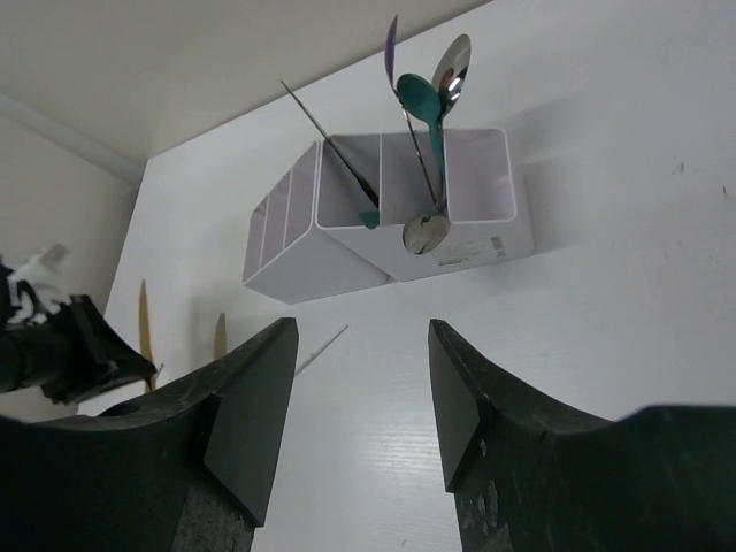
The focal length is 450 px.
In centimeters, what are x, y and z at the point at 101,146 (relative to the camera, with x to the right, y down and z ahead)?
(-51.4, -23.5, 83.1)

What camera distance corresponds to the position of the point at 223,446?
0.270 ft

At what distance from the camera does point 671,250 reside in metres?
0.347

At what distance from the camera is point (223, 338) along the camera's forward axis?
1.865 ft

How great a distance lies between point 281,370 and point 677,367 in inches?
12.17

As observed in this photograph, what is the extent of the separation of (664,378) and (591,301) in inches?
2.97

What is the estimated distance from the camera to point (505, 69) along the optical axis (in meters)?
0.497

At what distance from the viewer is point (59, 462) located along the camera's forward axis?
4.5 centimetres

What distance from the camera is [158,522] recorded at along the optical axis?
6.3cm

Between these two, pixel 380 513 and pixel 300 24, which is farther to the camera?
pixel 300 24

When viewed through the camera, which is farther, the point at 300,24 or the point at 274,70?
the point at 274,70

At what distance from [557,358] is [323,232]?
0.214 meters

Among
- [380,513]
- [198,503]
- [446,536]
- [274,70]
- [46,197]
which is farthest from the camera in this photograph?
[46,197]

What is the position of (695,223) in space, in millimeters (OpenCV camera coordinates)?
(246, -38, 346)

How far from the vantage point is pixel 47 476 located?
44 millimetres

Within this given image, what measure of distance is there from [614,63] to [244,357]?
47.1 cm

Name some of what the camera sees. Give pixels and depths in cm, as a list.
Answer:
- white organizer box [345,247]: 39.1 cm
- silver spoon [452,63]: 36.3 cm
- teal spoon [420,98]: 36.5 cm

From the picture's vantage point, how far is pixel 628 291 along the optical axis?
35.2 centimetres
